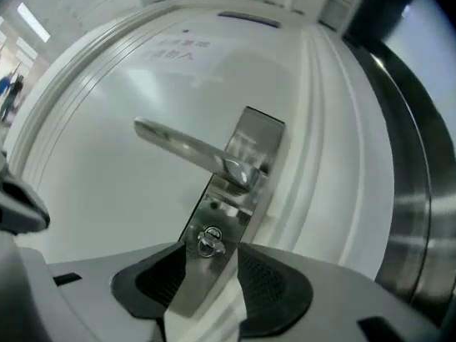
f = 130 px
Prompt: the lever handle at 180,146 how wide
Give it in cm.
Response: 2.0 cm

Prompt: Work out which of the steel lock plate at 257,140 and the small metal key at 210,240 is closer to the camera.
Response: the small metal key

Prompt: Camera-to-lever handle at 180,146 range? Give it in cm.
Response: 10.4 cm

